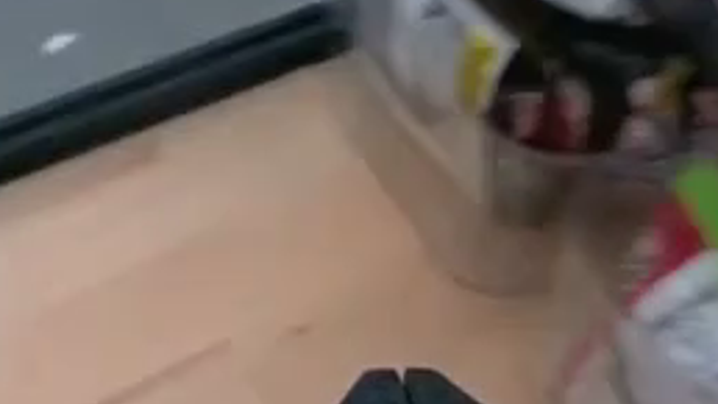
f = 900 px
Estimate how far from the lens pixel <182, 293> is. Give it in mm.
367 mm.
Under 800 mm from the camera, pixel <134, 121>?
Yes.
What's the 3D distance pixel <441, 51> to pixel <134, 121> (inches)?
7 in.
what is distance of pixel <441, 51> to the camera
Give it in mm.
307 mm.
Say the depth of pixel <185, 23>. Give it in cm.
167 cm.
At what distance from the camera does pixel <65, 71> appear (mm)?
1578 mm.
